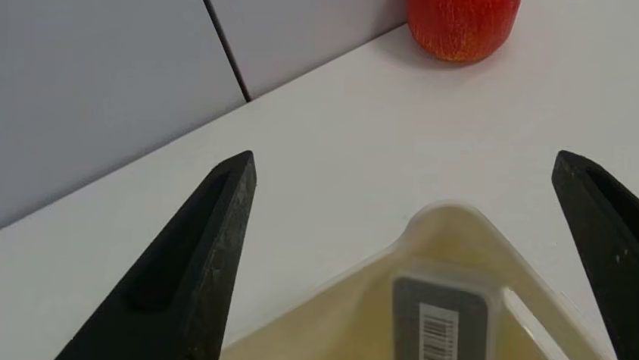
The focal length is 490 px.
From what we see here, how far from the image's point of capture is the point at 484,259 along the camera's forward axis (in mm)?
151

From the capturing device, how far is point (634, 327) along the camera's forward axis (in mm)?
83

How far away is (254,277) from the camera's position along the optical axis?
28.8 cm

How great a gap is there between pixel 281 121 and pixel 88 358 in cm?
28.8

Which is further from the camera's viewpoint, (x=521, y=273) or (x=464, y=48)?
(x=464, y=48)

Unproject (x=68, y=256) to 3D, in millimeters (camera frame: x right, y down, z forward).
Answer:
(-154, 47, 315)

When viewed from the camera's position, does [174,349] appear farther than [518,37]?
No

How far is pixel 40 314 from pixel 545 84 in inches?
13.90

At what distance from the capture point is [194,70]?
32.0cm

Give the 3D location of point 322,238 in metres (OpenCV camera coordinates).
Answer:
(0.002, 0.035, 0.295)

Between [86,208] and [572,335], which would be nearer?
[572,335]

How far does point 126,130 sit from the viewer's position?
0.329 m

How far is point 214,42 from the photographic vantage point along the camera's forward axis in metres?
0.312

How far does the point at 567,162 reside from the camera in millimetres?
113

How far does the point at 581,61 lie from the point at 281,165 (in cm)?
22.7

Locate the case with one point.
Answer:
(441, 350)

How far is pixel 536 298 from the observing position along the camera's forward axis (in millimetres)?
137
